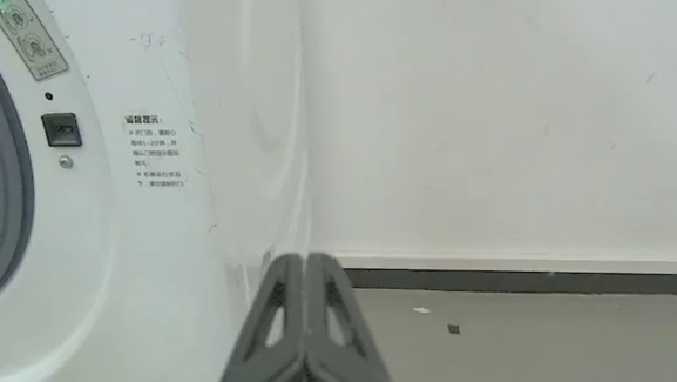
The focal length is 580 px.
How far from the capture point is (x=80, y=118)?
358 millimetres

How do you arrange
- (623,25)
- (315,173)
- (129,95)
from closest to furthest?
(129,95) → (623,25) → (315,173)

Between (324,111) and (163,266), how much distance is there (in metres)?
0.521

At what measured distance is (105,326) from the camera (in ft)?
1.335

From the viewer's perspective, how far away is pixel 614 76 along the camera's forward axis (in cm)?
81.6

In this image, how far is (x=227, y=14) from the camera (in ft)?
1.318

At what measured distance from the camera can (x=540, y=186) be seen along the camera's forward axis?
891 millimetres

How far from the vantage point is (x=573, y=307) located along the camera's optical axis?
93.4 centimetres

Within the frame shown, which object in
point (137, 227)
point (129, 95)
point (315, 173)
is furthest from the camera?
point (315, 173)

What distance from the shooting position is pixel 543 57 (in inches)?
31.98

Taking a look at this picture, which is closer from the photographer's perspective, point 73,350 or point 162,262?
point 162,262

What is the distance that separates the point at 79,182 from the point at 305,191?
0.478 m

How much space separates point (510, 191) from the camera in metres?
0.897

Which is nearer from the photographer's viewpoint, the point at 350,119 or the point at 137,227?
the point at 137,227

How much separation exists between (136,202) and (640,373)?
740mm

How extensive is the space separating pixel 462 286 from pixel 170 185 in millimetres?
703

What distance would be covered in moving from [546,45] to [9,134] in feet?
2.216

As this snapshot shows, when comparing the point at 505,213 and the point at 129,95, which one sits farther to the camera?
the point at 505,213

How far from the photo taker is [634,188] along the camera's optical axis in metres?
0.882

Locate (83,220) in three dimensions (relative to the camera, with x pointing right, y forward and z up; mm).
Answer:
(-180, 392, -20)

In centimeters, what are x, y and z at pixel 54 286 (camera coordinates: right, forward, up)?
(-21.8, 42.0, -7.2)

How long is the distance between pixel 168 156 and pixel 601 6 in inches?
25.70

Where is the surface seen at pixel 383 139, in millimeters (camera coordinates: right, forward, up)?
(63, 875, 76)
